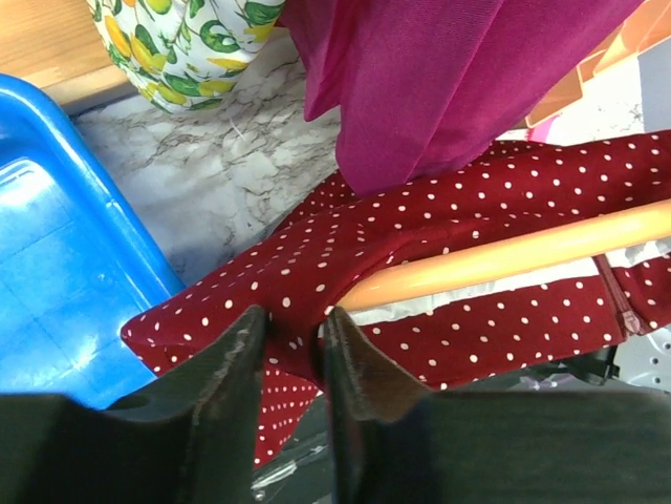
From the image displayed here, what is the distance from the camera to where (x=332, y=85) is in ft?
0.848

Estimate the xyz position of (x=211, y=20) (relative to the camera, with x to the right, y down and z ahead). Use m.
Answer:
(-0.050, -0.092, 0.179)

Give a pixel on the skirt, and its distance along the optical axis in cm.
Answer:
(500, 305), 20.9 cm

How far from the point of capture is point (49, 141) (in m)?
0.267

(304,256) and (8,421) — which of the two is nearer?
(8,421)

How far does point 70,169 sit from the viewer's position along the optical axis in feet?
0.901

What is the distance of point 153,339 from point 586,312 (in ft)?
0.632

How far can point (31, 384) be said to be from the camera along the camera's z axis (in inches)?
15.28

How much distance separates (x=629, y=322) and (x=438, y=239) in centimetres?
11.7

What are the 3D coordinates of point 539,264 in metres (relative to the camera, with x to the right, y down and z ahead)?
(0.064, 0.004, 0.144)

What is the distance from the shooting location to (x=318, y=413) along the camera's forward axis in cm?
51.6

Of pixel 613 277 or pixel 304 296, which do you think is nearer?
pixel 304 296

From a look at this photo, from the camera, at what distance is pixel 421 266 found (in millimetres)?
147

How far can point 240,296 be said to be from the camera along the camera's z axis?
6.16 inches

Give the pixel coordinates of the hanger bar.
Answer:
(541, 247)

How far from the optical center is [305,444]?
0.514 meters

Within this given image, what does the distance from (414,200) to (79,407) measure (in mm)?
180

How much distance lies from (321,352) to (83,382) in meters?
0.366

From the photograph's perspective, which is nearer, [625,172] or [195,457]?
[195,457]
